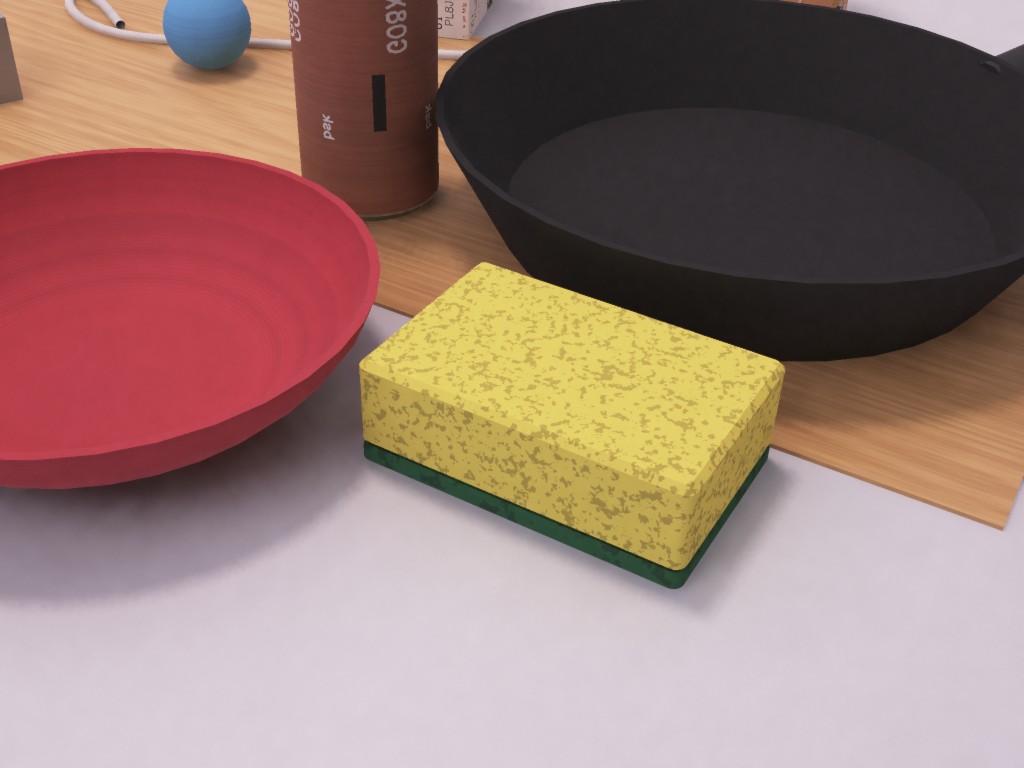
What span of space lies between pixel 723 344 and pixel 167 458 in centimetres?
15.5

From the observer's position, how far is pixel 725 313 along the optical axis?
0.382 m

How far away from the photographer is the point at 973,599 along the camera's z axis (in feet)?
1.064

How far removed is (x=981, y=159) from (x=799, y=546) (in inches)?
9.16

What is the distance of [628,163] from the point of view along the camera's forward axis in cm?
50.8

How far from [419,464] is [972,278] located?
0.175 m

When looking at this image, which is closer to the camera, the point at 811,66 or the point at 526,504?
the point at 526,504

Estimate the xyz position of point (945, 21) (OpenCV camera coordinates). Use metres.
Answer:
(0.233, -0.195, 0.666)

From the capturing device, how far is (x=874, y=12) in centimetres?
67.4

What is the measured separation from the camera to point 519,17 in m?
0.652

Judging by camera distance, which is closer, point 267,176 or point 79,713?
point 79,713

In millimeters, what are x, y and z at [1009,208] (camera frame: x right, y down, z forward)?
(188, -66, 468)

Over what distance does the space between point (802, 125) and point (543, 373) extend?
26.0cm

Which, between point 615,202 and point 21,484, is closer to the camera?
point 21,484

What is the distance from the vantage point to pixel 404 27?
428 millimetres

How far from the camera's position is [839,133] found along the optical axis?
0.537 metres

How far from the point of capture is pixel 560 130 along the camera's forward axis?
0.528m
